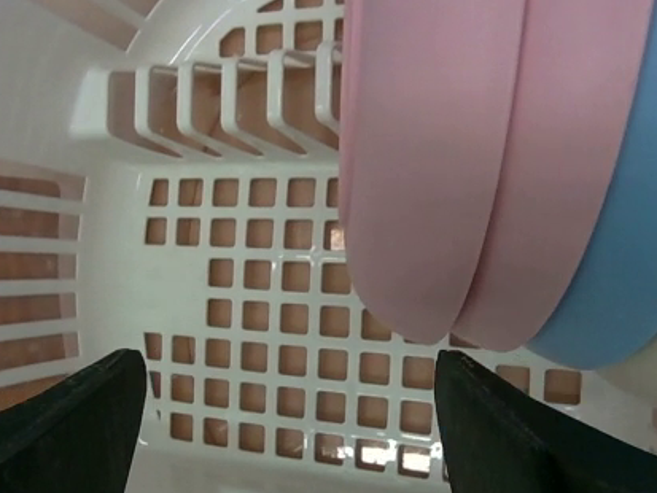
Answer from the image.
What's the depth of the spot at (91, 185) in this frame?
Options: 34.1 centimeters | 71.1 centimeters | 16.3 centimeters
34.1 centimeters
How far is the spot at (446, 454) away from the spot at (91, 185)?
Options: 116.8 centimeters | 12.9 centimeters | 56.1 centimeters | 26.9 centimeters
26.9 centimeters
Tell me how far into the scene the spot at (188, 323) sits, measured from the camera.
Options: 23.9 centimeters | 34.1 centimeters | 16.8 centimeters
34.1 centimeters
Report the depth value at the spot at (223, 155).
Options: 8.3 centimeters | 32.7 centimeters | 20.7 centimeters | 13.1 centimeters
32.7 centimeters
